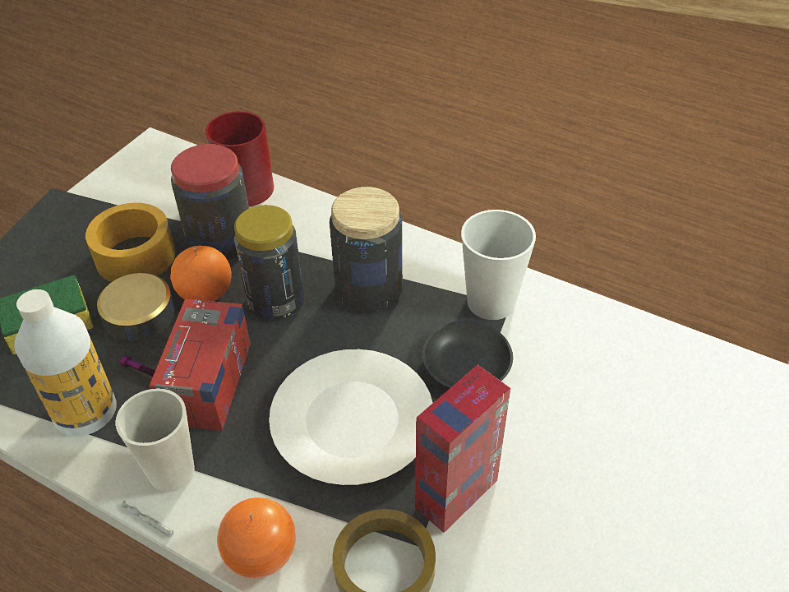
Need the farther of the bowl seen at (466, 351) and the bottle seen at (63, 366) from the camera. the bowl
Need the farther of the spot at pixel (334, 242) and the spot at pixel (286, 9) from the camera. the spot at pixel (286, 9)
Need the farther of the spot at pixel (117, 228) and the plate seen at (348, 416) from the camera. the spot at pixel (117, 228)
Need the farther of the spot at pixel (745, 563) and the jar seen at (209, 196) from the camera. the jar seen at (209, 196)
Guess how far the spot at pixel (210, 514) is from the lens. (in millimeters) approximately 842 mm
Where along the depth axis is the spot at pixel (412, 364), counting from the camera, in millimeters? approximately 967 mm
